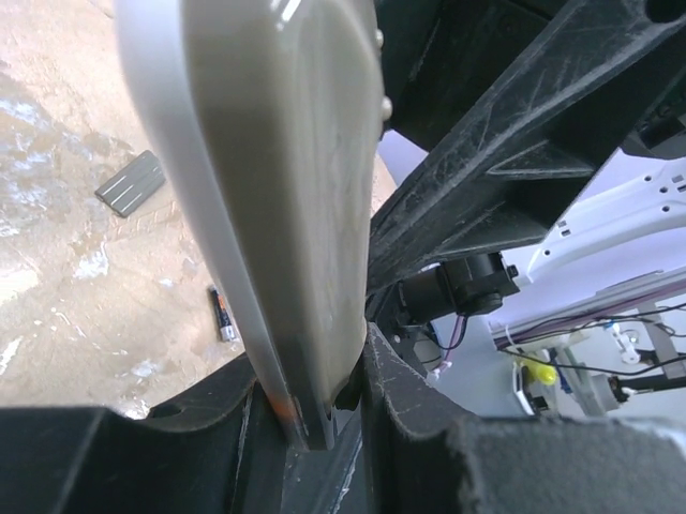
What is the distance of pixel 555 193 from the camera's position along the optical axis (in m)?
0.122

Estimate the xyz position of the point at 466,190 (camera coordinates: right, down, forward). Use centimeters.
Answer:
(2.5, -1.5, 9.1)

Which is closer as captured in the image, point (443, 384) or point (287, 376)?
point (287, 376)

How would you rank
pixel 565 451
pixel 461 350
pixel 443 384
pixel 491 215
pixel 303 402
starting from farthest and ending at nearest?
pixel 461 350 → pixel 443 384 → pixel 491 215 → pixel 303 402 → pixel 565 451

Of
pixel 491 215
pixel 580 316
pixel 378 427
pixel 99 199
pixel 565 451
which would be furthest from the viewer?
pixel 580 316

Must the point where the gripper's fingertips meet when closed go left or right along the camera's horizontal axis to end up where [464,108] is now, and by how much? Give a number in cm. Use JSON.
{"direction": "right", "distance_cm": 4.6}

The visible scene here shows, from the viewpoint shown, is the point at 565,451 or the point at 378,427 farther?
the point at 378,427

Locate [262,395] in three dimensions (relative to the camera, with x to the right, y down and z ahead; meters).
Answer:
(-0.019, 0.029, 0.088)

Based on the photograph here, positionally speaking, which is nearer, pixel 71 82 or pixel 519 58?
pixel 519 58

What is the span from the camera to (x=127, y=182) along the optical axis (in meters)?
0.287

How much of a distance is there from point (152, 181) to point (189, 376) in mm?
144

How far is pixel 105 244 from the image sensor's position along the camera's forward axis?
0.256 meters

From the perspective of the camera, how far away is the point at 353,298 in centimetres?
9.1

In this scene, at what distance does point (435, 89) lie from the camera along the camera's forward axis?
137 mm

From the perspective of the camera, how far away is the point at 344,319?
0.300 ft

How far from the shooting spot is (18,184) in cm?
22.9

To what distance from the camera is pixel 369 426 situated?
0.280 ft

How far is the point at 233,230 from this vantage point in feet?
0.193

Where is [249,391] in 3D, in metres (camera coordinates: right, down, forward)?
(-0.020, 0.027, 0.084)

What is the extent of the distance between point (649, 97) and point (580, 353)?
139.0 centimetres

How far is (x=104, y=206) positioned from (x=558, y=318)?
2.512 feet

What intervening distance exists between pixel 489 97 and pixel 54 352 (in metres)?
0.235

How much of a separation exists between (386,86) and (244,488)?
0.365ft

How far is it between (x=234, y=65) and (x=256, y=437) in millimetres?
67

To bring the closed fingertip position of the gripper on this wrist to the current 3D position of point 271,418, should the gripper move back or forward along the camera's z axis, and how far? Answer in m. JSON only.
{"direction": "back", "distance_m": 0.052}

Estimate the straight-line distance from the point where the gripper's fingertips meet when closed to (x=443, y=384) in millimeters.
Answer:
449

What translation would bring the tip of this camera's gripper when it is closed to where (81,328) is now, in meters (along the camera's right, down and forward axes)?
(-0.139, 0.013, 0.079)
